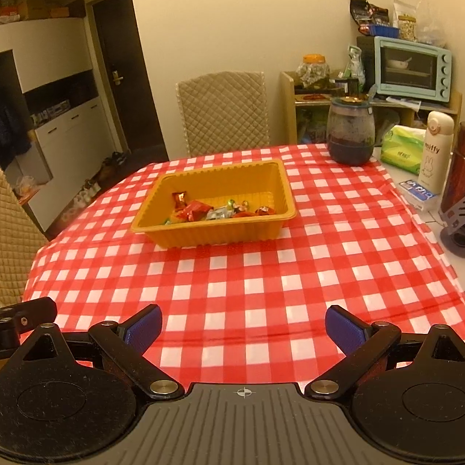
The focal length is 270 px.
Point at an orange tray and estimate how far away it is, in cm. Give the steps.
Location: (215, 234)
Opposite edges: (136, 213), (293, 197)
Span in pixels = sqrt((293 - 136)**2 + (213 - 197)**2) = 158 px
Real span ~ 28.0 cm
Depth = focal length * real span / span in pixels = 270 * 28.0 / 158 = 47.8 cm
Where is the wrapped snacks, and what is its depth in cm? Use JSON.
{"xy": [215, 210], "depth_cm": 52.5}
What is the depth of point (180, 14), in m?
1.074
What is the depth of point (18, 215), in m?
0.851
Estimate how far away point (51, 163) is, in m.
1.946
